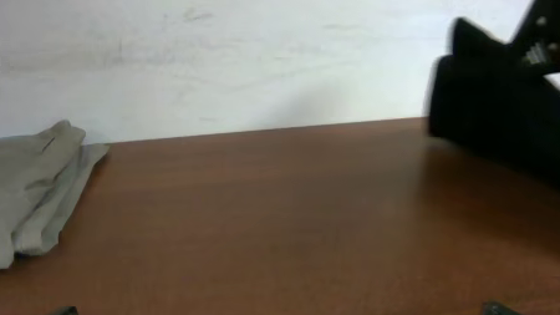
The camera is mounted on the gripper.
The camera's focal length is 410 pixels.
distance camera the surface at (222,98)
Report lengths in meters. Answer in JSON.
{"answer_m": 0.615}

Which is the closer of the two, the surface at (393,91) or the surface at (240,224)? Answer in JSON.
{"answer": "surface at (240,224)"}

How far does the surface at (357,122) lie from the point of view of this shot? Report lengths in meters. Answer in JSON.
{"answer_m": 0.644}

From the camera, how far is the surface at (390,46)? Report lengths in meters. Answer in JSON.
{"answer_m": 0.602}

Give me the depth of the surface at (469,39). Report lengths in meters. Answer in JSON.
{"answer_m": 0.392}

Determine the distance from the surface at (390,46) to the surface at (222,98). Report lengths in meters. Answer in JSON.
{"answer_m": 0.260}

